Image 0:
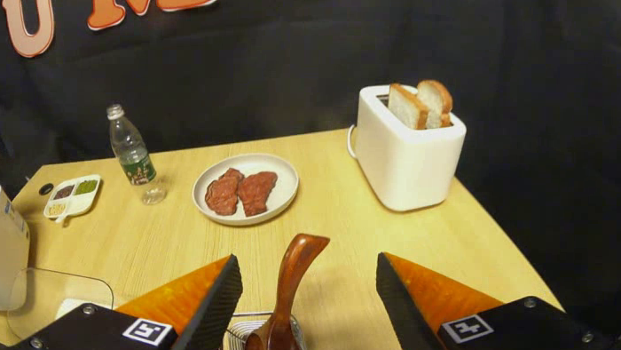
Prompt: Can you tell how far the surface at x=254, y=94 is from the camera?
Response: 704 millimetres

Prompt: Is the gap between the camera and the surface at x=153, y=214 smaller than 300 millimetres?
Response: No

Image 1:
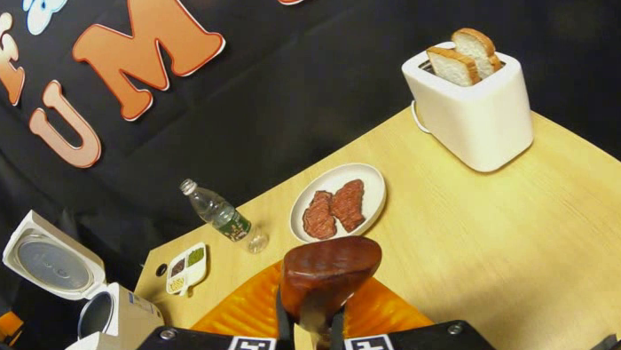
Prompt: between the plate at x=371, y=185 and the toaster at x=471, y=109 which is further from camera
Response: The plate

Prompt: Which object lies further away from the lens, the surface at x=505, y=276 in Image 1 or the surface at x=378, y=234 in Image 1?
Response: The surface at x=378, y=234 in Image 1

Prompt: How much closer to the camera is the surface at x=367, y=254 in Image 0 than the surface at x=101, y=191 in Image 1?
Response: 419 millimetres

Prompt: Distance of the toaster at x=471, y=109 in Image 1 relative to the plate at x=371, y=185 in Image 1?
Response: 265 millimetres

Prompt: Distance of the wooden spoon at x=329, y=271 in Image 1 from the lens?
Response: 89 millimetres

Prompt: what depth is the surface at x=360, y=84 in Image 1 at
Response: 669 millimetres

